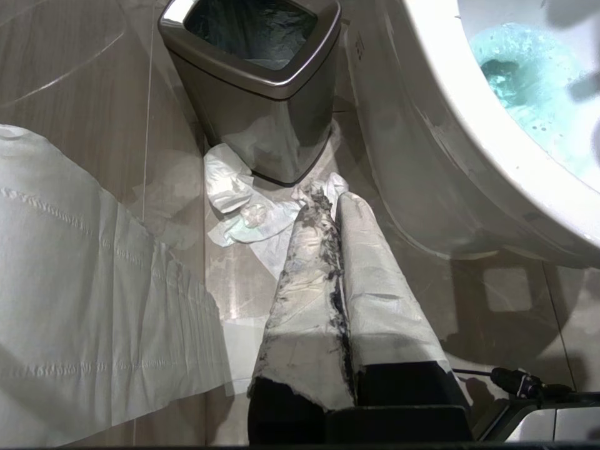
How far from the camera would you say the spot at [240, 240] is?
76.5 centimetres.
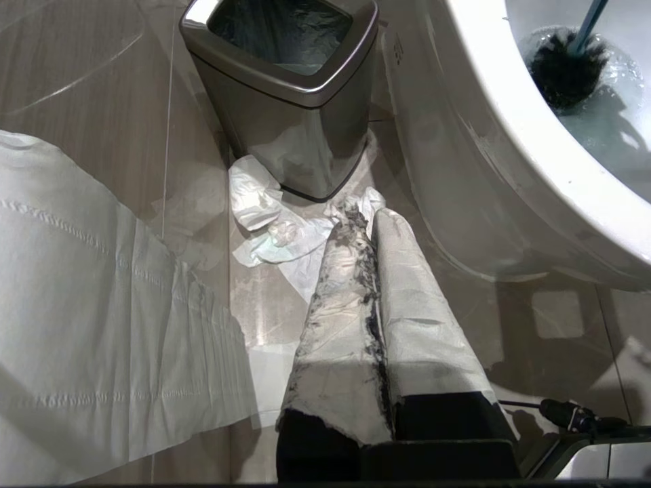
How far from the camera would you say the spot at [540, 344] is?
70.2 centimetres.
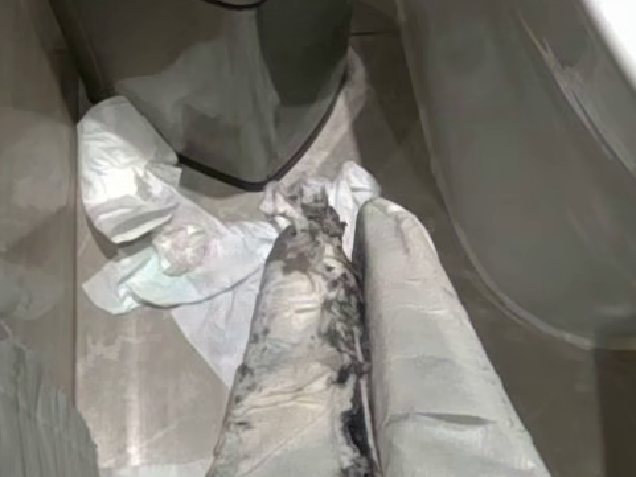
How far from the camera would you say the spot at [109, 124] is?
75.6 centimetres.
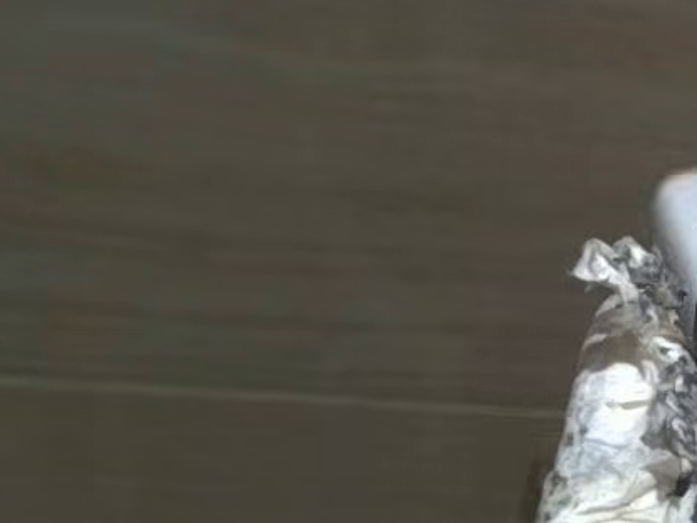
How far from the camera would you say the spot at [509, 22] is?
36.9 centimetres.
